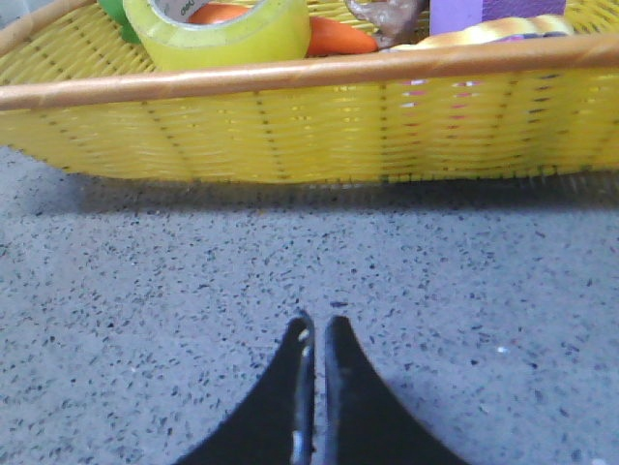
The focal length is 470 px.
<question>need distance the yellow basket @ (290, 127) to the orange carrot @ (338, 38)
Options: 0.05 metres | 0.08 metres | 0.17 metres | 0.11 metres</question>
<answer>0.17 metres</answer>
<question>Is the yellow basket @ (290, 127) located more distant from the camera compared to the orange carrot @ (338, 38)?
Options: No | Yes</question>
<answer>No</answer>
<question>farther from camera: point (505, 339) or point (301, 374)?
Options: point (505, 339) | point (301, 374)</question>
<answer>point (505, 339)</answer>
